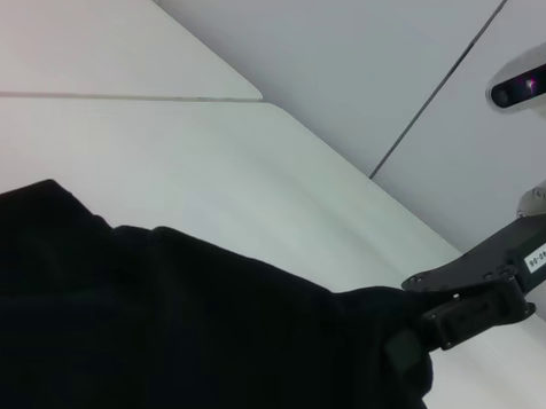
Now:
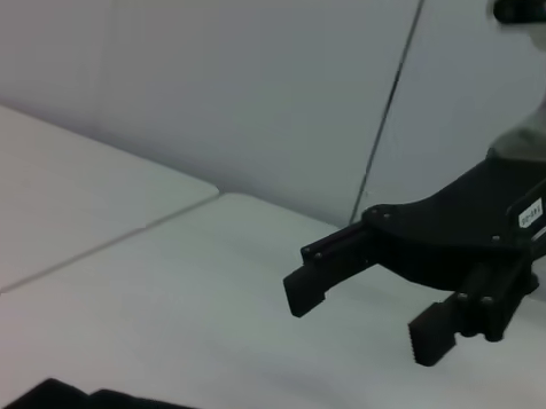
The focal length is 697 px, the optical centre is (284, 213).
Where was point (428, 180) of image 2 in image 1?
[461, 156]
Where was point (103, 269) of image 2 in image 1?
[142, 116]
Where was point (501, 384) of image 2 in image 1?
[467, 349]
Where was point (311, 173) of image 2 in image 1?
[354, 112]
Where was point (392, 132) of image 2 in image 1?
[445, 99]
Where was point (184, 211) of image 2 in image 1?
[226, 100]
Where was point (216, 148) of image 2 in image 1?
[273, 57]
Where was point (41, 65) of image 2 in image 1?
out of view
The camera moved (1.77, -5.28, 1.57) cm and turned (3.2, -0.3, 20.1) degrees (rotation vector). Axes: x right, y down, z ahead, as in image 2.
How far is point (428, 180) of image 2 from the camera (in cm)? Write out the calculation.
Same point in image 1: (461, 156)
Lens distortion: small
Without the rotation = (461, 156) rotated by (-3.2, 0.3, -20.1) degrees = (440, 137)
Disparity in y = 137 - 180 = -43 px
Pixels from centre = 137 - 213 = -76 px
Depth = (focal length * move down - pixels from centre * move ahead) / disparity = (697 * (-5.28) - (-76) * 1.57) / (-43) = (-3680.16 - (-119.32)) / (-43) = -3560.84 / (-43) = 82.8 cm
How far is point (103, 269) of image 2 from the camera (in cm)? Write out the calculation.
Same point in image 1: (142, 116)
Lens distortion: small
Without the rotation = (142, 116) rotated by (-3.2, 0.3, -20.1) degrees = (128, 208)
Disparity in y = 208 - 269 = -61 px
Pixels from centre = 208 - 213 = -5 px
Depth = (focal length * move down - pixels from centre * move ahead) / disparity = (697 * (-5.28) - (-5) * 1.57) / (-61) = (-3680.16 - (-7.85)) / (-61) = -3672.31 / (-61) = 60.2 cm
